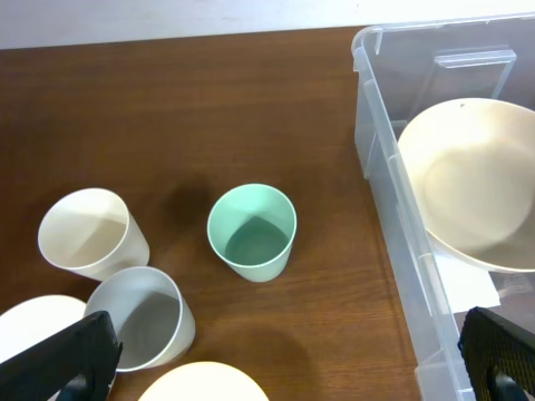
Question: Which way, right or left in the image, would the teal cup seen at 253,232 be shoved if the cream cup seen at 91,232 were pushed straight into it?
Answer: right

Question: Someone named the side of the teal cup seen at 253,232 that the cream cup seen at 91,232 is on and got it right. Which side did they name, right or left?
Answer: left

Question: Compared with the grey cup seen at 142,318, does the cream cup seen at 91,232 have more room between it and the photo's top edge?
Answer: no

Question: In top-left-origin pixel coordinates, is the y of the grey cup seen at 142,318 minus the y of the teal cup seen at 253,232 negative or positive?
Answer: positive

